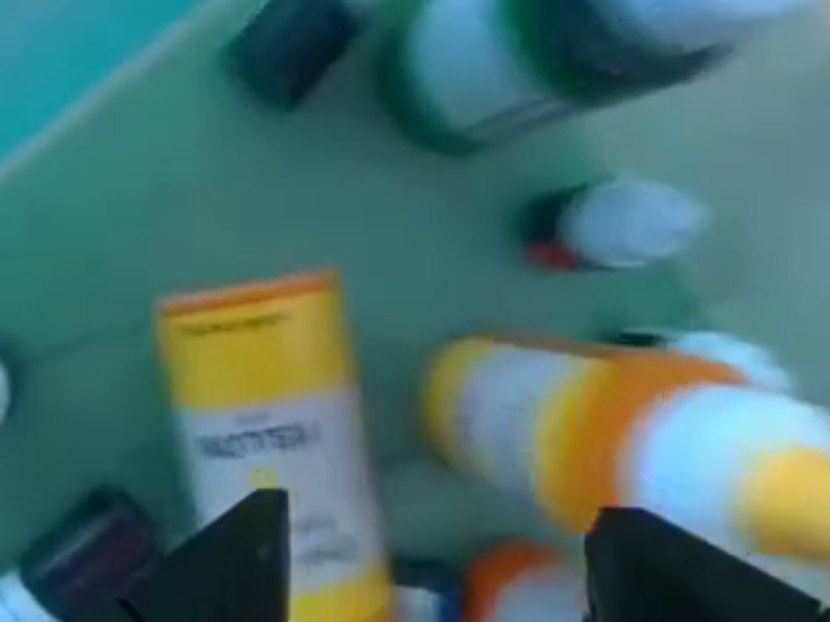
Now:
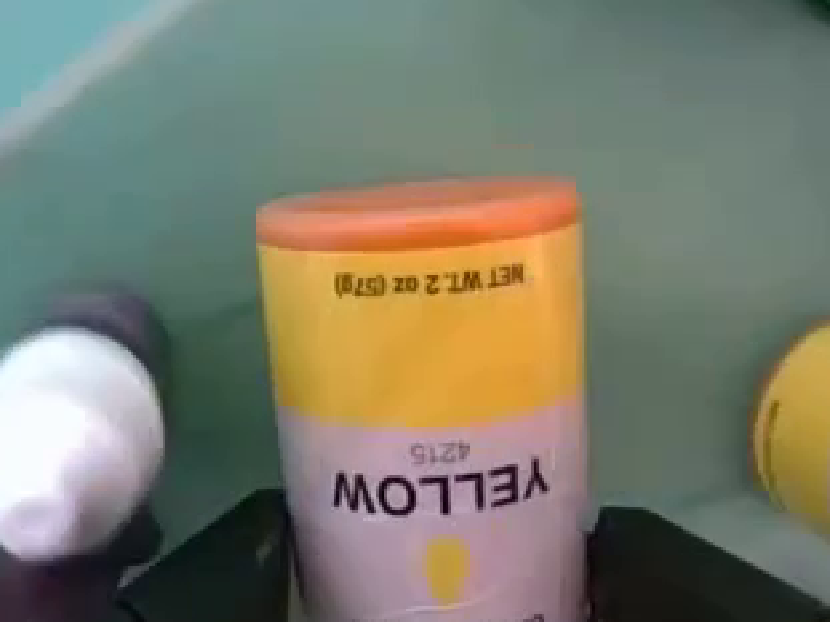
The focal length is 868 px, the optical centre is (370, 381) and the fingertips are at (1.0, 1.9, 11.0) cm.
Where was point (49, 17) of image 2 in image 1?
out of view
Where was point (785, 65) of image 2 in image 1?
[404, 179]
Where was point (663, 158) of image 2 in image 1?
[337, 236]
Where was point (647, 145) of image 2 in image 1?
[325, 229]
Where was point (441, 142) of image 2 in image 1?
[195, 238]
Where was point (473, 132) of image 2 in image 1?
[215, 230]
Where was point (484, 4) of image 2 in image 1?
[210, 155]
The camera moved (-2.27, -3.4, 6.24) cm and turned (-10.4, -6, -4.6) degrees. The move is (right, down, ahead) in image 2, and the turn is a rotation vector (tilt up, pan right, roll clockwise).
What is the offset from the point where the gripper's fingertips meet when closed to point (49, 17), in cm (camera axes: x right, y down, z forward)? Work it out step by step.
In image 1: out of view, so can't triangulate
Depth by eye ≈ 9.5 cm
Right of the camera = (x - centre x) · depth / focal length = (49 - 370) · 9.5 / 868 = -3.5 cm
Down from the camera = (y - centre y) · depth / focal length = (17 - 381) · 9.5 / 868 = -4.0 cm
From the fingertips = (right, down, depth) - fingertips = (-3.5, -4.0, 9.5) - (1.0, 1.9, 11.0) = (-4.5, -5.9, -1.5) cm
Would the fingertips close on that exact spot? no
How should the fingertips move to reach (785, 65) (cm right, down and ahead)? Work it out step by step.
In image 1: (404, 179)
Lens distortion: small
Corrected for the turn = (404, 179) rotated by (10.4, 6, 4.6) degrees = (525, 8)
Parallax in x = 525 - 785 = -260 px
Pixels from centre = 525 - 370 = 155 px
Depth = (focal length · move right - pixels from centre · move ahead) / parallax = (868 · (-2.27) - 155 · 6.24) / (-260) = (-1970.36 - 967.2) / (-260) = -2937.56 / (-260) = 11.3 cm
Right of the camera = (x - centre x) · depth / focal length = (785 - 370) · 11.3 / 868 = 5.4 cm
Down from the camera = (y - centre y) · depth / focal length = (65 - 381) · 11.3 / 868 = -4.1 cm
From the fingertips = (right, down, depth) - fingertips = (5.4, -4.1, 11.3) - (1.0, 1.9, 11.0) = (4.4, -6.0, 0.3) cm
Would the fingertips close on that exact spot? no
